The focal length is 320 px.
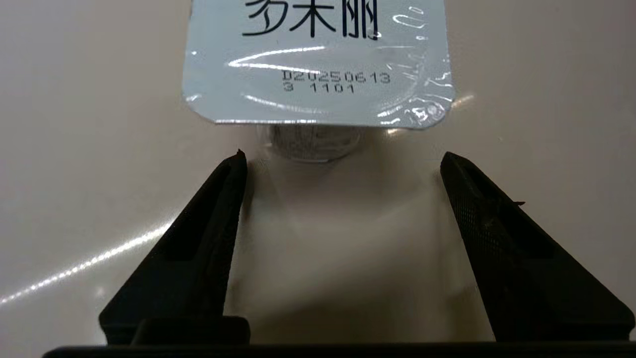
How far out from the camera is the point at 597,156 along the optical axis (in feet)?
0.489

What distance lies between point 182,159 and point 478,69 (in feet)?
0.458

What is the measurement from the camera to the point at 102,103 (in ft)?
0.441

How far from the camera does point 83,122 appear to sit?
13.2 cm

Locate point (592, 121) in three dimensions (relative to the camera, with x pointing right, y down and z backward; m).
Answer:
(0.130, -0.028, -0.153)

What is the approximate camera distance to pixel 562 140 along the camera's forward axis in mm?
149

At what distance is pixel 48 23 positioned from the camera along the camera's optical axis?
0.463 feet

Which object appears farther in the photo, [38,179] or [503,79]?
[503,79]

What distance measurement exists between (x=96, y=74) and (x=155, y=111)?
0.031 m

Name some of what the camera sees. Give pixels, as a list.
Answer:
- foil-lidded cup (318, 69)

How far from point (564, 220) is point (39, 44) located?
0.239m

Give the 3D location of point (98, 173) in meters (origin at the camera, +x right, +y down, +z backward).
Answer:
(-0.087, -0.003, -0.127)

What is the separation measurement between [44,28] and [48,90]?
3.0 cm

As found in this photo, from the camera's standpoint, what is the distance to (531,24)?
16.3cm

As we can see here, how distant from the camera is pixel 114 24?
0.144 m

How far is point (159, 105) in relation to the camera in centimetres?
13.6
